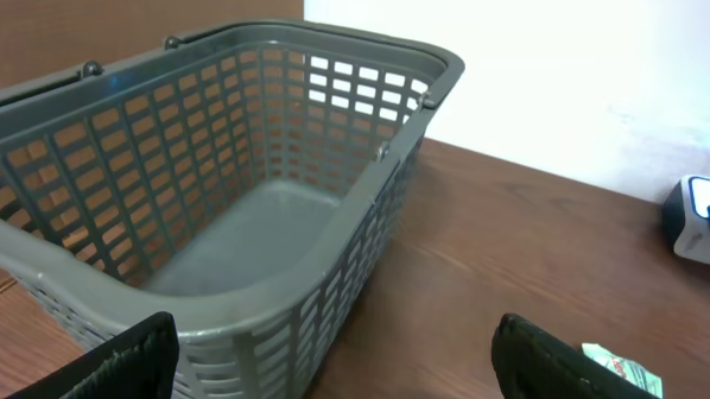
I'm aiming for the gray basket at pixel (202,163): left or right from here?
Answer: left
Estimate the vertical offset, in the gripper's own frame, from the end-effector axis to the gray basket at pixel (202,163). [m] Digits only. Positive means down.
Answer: 0.109
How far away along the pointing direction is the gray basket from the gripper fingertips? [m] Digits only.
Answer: 0.398
